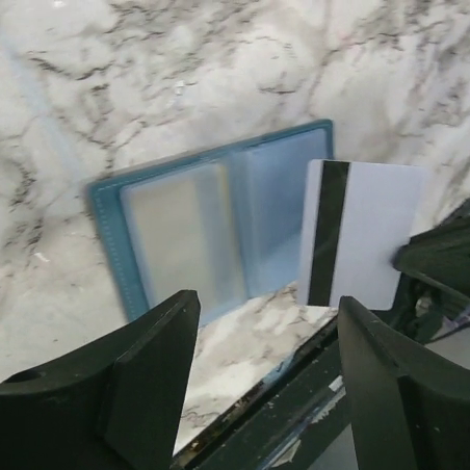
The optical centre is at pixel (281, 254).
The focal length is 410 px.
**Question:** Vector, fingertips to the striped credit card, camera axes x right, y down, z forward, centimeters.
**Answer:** (4.3, -4.2, 4.1)

